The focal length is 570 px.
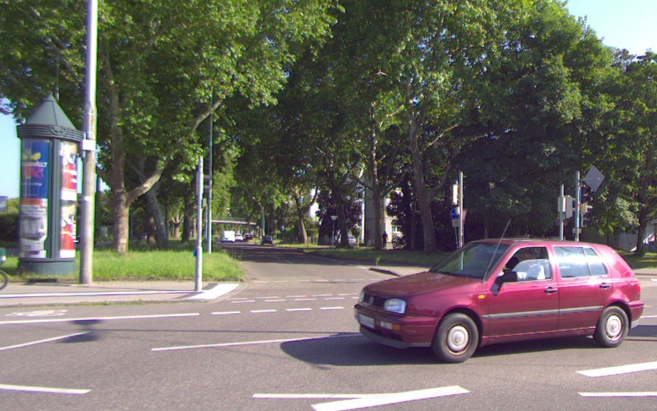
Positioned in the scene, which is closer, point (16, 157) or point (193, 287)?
point (193, 287)

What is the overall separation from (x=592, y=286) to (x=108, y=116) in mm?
25032

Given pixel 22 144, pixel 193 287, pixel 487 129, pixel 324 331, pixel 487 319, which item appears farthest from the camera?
pixel 487 129

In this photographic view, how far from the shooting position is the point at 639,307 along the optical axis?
725 cm

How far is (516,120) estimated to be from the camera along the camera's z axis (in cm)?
3098

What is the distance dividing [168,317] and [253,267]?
14.1m

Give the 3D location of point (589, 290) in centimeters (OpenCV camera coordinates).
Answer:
(339, 106, 694)

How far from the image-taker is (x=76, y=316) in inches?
389

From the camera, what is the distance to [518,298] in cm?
656

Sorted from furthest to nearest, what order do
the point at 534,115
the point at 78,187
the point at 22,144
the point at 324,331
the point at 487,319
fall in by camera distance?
the point at 534,115, the point at 22,144, the point at 78,187, the point at 324,331, the point at 487,319

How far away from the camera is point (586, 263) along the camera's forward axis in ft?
24.4

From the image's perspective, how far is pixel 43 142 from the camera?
720 inches

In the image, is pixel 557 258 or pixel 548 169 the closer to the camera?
pixel 557 258

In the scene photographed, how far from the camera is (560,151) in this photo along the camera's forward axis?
1144 inches

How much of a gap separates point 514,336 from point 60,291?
1156 cm

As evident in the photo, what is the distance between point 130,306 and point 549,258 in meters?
7.92

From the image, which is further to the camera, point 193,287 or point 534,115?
point 534,115

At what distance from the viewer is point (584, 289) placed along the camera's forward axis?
692 cm

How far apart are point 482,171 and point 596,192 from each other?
245 inches

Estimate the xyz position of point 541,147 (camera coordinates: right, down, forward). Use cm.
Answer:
(1147, -304, 2939)

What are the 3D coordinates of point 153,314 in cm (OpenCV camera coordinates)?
(-293, 179, 1008)

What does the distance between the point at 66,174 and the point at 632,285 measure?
1680cm

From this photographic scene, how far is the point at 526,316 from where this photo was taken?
21.9ft
